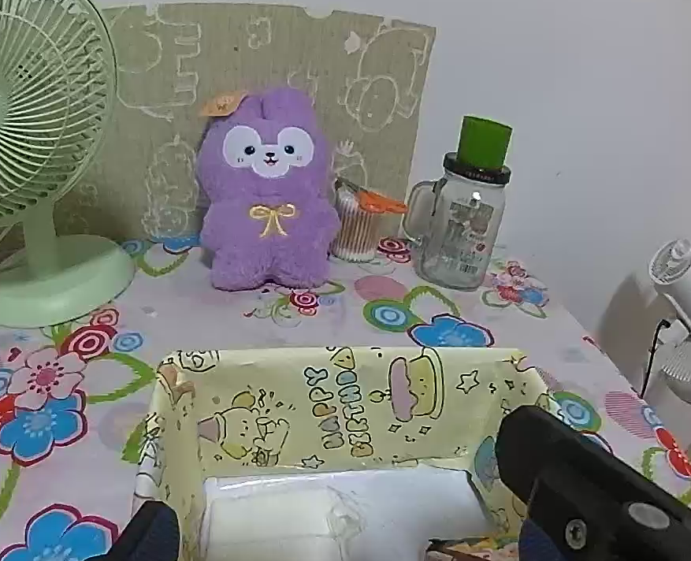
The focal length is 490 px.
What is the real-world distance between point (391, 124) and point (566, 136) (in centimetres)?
26.3

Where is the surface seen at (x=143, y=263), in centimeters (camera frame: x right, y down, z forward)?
(-22.3, -2.6, 50.9)

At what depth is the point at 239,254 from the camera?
0.457 m

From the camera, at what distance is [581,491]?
70 mm

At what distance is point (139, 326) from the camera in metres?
0.405

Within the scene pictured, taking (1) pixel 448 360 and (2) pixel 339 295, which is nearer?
(1) pixel 448 360

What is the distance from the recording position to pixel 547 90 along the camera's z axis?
1.937ft

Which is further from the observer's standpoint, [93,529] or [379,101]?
[379,101]

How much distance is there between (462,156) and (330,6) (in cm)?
22.9

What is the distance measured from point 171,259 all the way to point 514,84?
47.9 centimetres

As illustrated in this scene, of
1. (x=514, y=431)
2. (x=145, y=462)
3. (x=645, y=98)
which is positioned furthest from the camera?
(x=645, y=98)

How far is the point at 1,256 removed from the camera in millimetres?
492

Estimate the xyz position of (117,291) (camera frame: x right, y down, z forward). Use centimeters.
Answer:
(-22.5, 0.3, 44.5)

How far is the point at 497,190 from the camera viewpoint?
1.602ft

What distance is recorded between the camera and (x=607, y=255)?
0.749 m

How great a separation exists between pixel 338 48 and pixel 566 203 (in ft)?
1.327

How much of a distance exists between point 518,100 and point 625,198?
0.885ft

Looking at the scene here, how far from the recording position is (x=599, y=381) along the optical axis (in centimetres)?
41.5

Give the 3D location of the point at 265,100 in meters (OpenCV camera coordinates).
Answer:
(-0.085, -0.201, 0.504)

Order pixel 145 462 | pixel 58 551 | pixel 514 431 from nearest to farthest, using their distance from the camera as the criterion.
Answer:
pixel 514 431
pixel 145 462
pixel 58 551

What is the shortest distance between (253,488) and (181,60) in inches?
17.88

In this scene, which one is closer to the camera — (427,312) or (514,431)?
(514,431)

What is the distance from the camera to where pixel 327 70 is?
52.9 centimetres
